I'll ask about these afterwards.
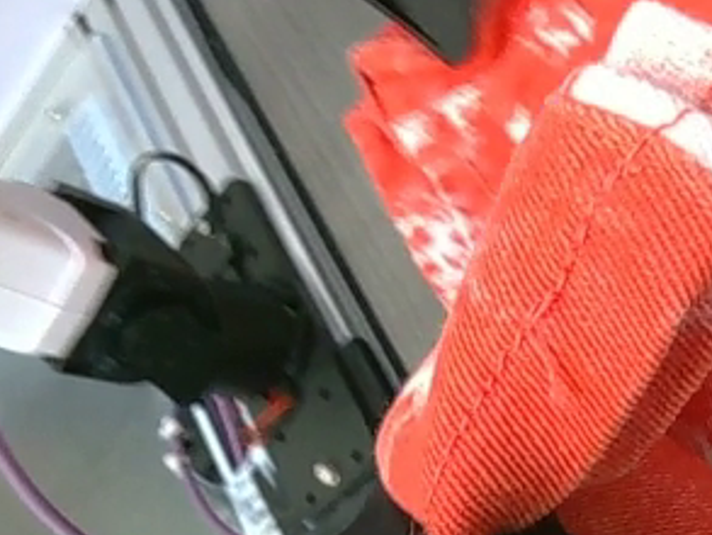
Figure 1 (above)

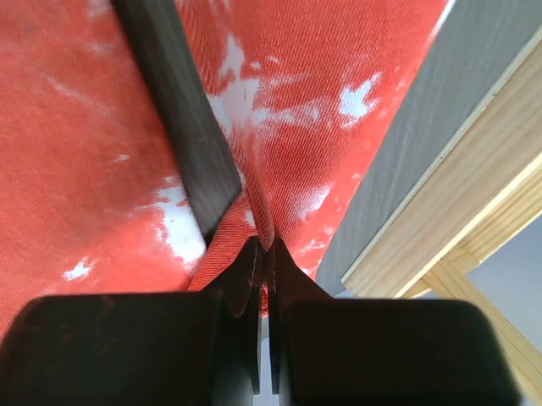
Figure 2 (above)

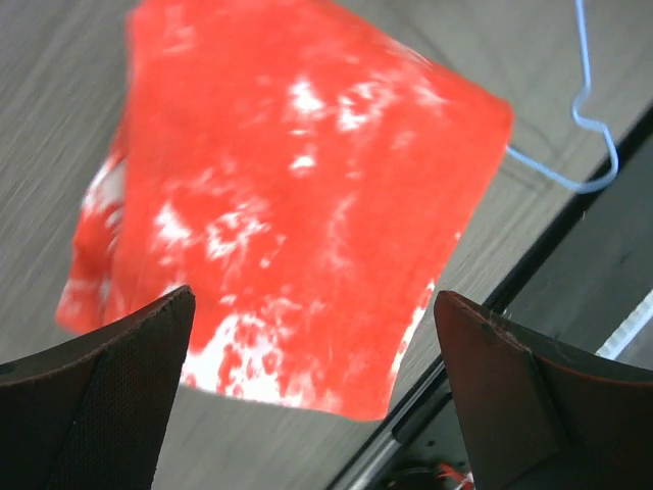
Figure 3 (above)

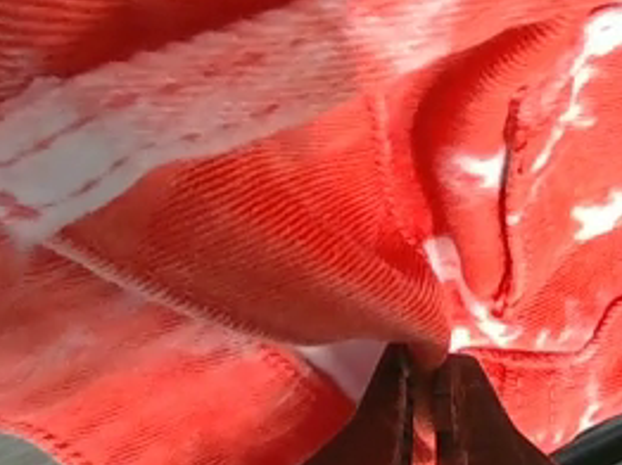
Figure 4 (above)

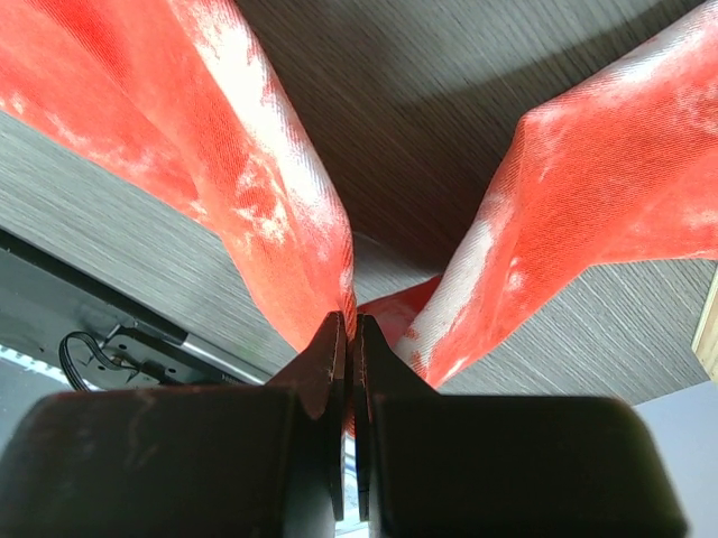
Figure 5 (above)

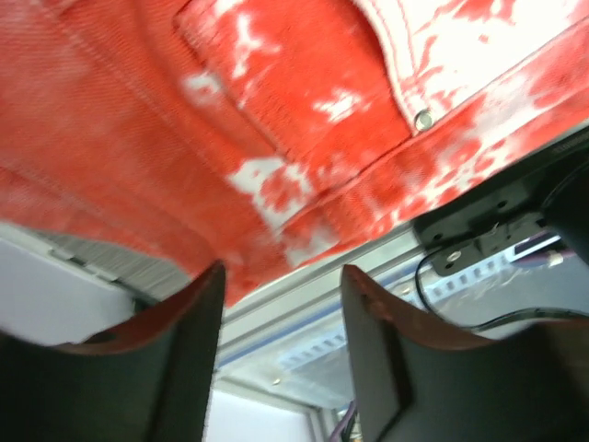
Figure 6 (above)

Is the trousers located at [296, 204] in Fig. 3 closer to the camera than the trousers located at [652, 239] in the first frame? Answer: nope
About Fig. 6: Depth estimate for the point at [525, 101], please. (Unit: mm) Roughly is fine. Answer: about 141 mm
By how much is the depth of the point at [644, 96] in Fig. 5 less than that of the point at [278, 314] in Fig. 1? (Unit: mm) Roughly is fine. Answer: 334 mm
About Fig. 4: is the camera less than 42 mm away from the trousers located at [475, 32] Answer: nope
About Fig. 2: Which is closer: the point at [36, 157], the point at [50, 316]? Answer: the point at [50, 316]
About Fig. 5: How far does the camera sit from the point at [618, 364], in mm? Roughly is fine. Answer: about 318 mm
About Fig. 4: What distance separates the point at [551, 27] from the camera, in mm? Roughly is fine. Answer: about 103 mm
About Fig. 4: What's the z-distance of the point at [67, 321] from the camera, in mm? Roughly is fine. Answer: about 121 mm
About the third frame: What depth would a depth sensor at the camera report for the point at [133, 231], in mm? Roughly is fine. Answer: about 248 mm
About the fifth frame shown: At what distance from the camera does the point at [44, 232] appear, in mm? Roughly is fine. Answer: about 259 mm
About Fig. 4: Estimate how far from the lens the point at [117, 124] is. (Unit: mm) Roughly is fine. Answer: about 77 mm
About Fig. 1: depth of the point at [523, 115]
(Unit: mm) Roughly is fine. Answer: about 426 mm
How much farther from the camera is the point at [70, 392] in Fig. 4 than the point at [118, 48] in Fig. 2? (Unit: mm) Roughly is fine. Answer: 47 mm
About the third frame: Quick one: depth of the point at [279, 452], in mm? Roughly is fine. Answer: about 349 mm
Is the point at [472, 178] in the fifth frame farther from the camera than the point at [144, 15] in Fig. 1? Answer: nope
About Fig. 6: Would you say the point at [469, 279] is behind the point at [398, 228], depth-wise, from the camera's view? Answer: yep
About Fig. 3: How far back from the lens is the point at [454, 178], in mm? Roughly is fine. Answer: about 260 mm
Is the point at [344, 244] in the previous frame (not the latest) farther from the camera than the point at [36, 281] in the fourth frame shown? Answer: yep
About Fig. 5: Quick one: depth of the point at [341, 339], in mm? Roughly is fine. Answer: about 114 mm
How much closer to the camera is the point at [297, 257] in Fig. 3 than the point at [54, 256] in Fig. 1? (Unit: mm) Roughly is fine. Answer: 138 mm
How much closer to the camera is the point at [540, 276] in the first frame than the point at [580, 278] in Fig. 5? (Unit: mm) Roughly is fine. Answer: 163 mm
